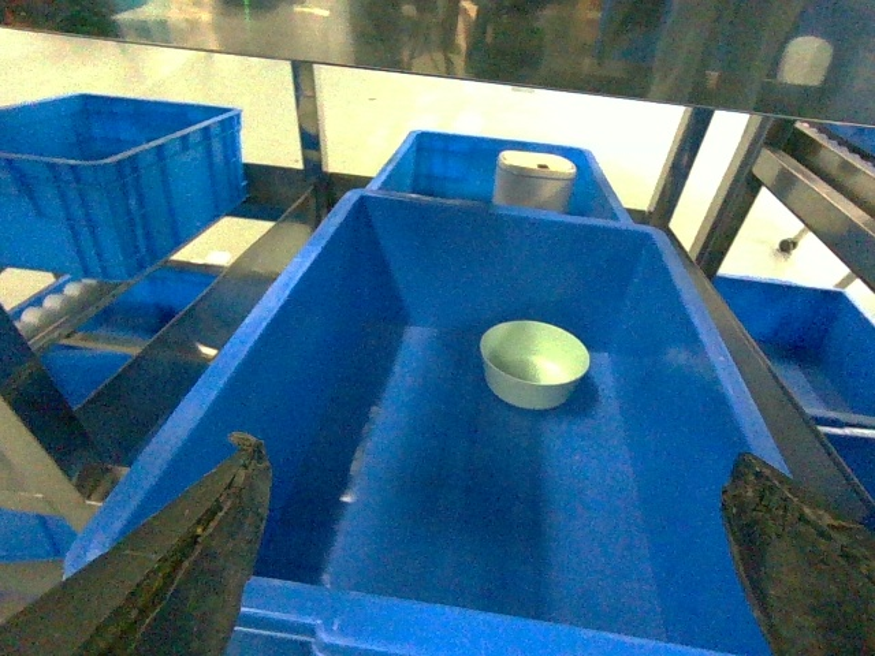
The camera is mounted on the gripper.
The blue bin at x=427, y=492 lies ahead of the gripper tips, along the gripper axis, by 28 cm.
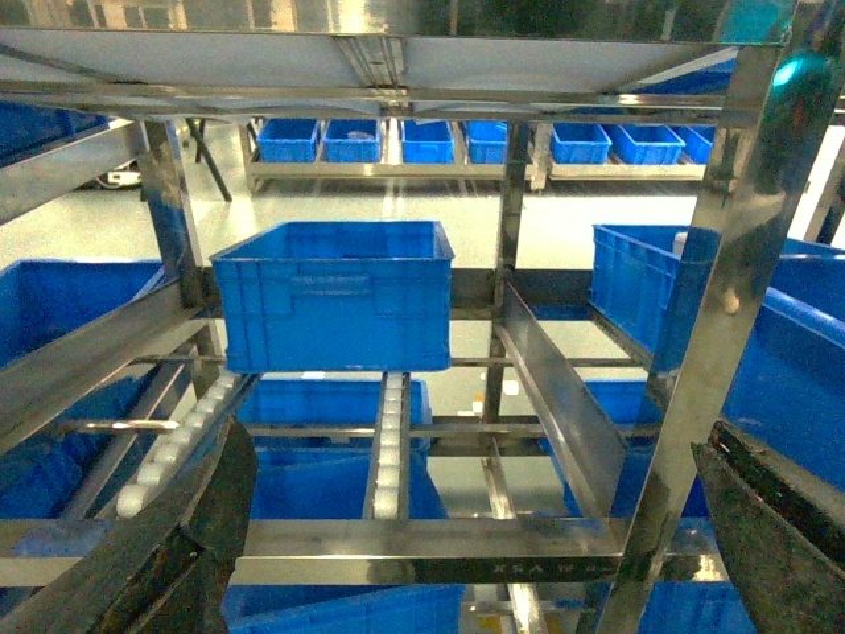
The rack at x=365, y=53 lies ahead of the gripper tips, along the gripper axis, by 30 cm.
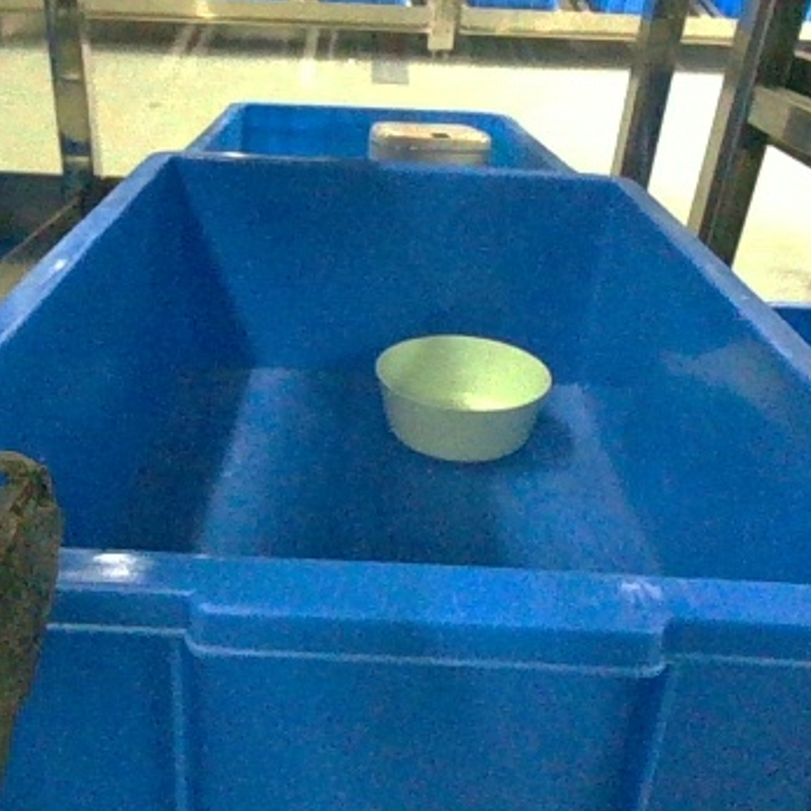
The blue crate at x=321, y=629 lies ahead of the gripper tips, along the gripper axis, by 9 cm.
